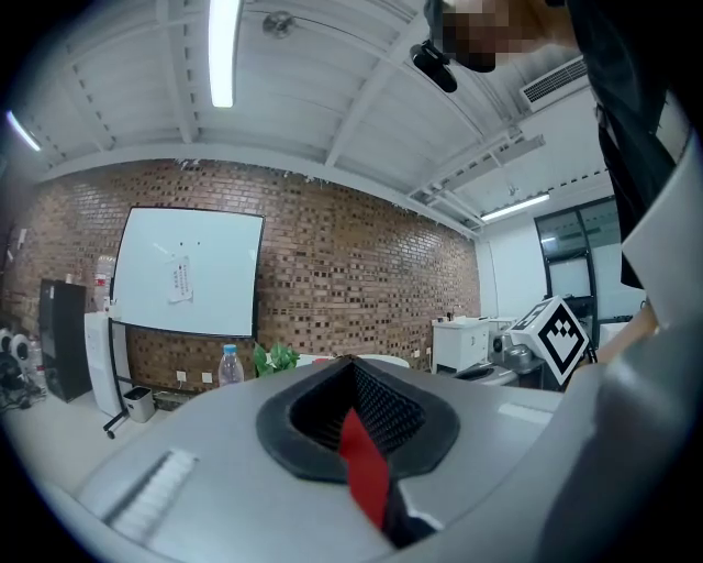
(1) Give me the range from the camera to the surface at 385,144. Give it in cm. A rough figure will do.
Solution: 170 cm
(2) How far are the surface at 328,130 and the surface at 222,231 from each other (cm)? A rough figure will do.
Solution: 162 cm
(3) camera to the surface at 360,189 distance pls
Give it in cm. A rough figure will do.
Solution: 201 cm
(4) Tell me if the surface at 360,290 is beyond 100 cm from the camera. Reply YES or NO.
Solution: YES
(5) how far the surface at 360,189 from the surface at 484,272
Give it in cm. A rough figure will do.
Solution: 319 cm
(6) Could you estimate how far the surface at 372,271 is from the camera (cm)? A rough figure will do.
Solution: 194 cm
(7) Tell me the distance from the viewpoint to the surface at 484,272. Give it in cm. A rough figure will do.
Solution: 308 cm
